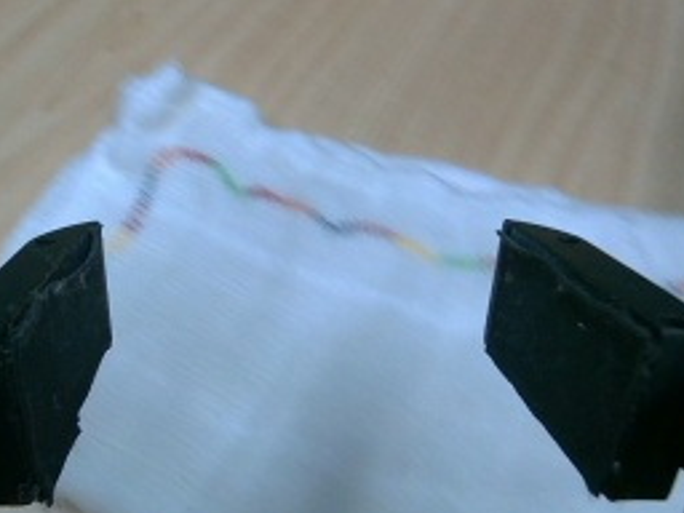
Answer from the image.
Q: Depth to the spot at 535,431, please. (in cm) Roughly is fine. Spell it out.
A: Sixteen centimetres.
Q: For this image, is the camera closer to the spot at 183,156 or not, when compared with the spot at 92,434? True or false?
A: False.
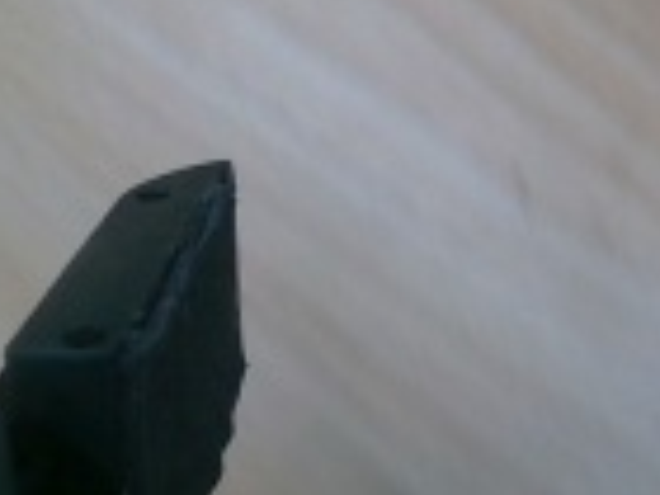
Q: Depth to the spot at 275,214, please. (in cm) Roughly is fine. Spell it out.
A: Seventeen centimetres.
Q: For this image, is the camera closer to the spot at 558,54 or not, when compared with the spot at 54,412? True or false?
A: False.
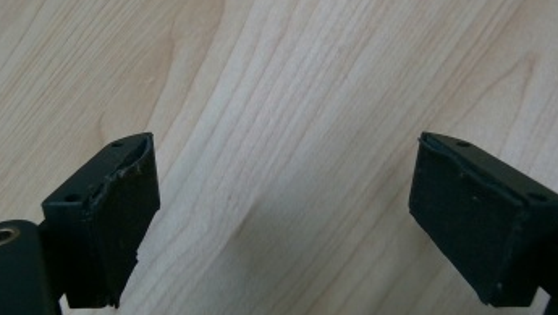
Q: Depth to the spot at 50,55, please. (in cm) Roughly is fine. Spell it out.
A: Seventeen centimetres.
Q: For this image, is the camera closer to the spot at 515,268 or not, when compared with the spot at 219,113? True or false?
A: True.
